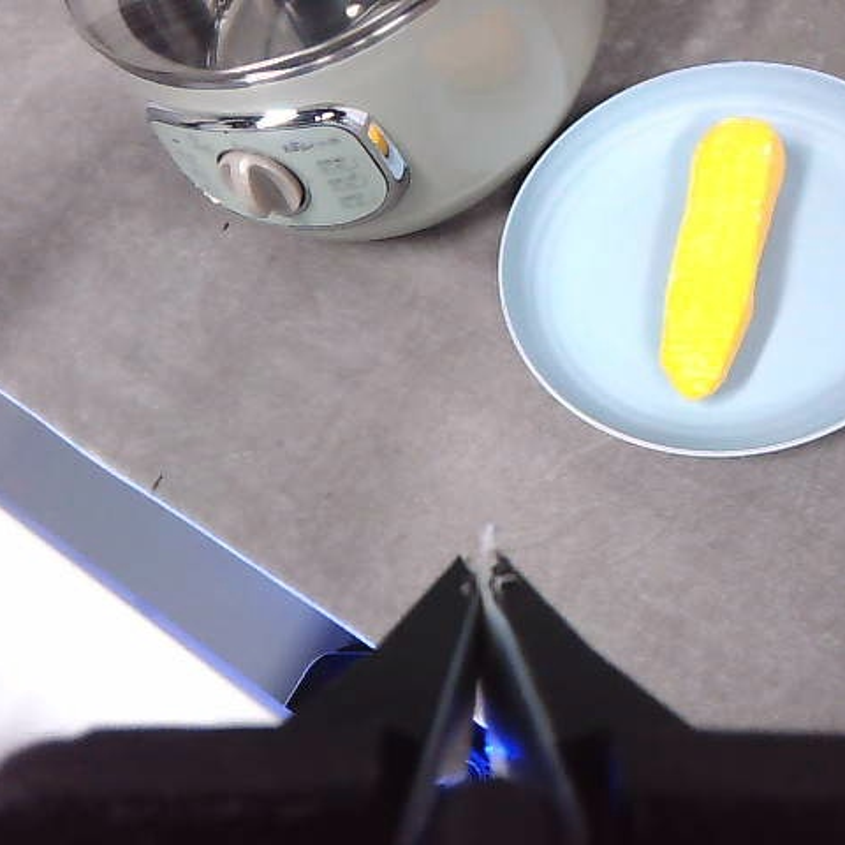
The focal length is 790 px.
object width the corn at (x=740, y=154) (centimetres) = 3.6
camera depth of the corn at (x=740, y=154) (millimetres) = 352
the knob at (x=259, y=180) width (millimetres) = 40
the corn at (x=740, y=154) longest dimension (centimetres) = 13.1
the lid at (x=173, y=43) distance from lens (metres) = 0.391
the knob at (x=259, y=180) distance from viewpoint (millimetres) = 356
